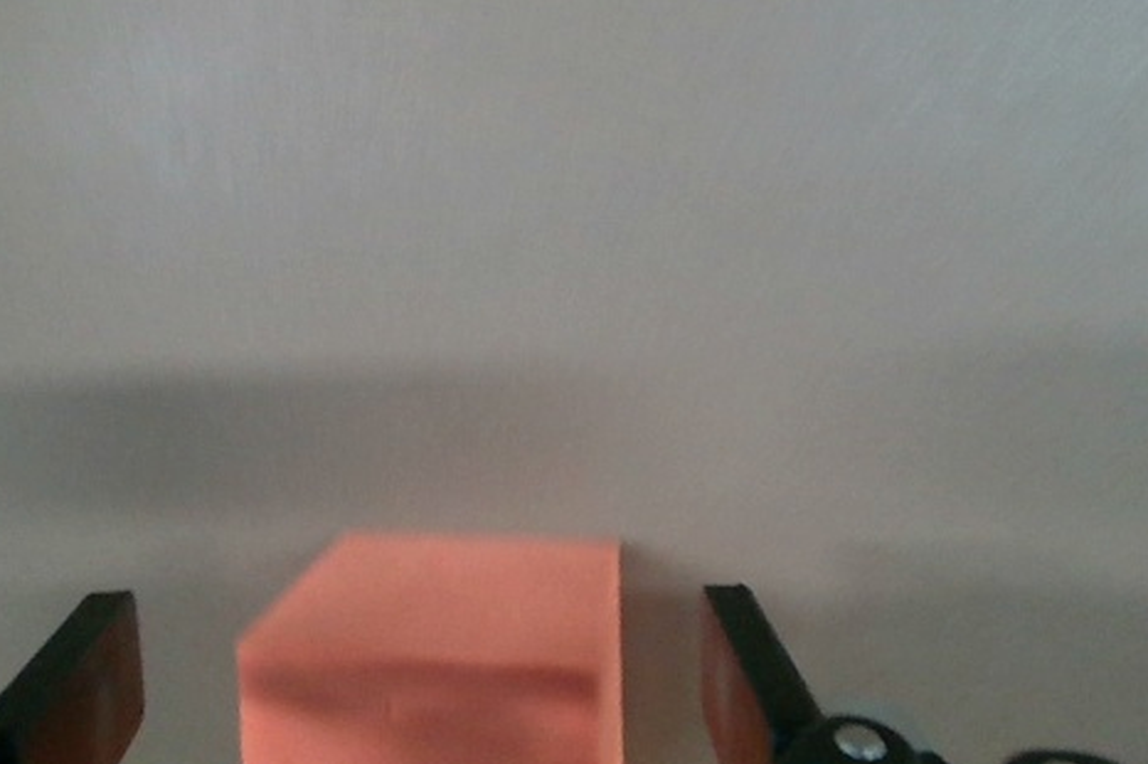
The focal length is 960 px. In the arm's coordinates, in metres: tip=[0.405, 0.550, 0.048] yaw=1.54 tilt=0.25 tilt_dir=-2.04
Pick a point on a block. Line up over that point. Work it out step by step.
Block: at (434, 678)
Spot straight below the gripper: (457, 555)
Offset right in the picture ≈ 0.006 m, ignoring height (the point only appears left of the landing spot because of the viewpoint)
Offset up in the picture ≈ -0.006 m
Picture right, in the arm's axes = (cos(yaw), sin(yaw)) = (cos(1.54), sin(1.54)) = (0.031, 1.000)
Picture up, in the arm's axes = (-sin(yaw), cos(yaw)) = (-1.000, 0.031)
Move = offset right × picture right + offset up × picture up = 0.006 × (0.031, 1.000) + (-0.006) × (-1.000, 0.031) = (0.006, 0.006) m
Target = tip + move = (0.405, 0.550) + (0.006, 0.006) = (0.411, 0.556) m
Length of the move = √(0.006² + 0.006²) = 0.008 m
Lined up to begin with (within 0.02 m)? 0.008 < 0.02, so yes
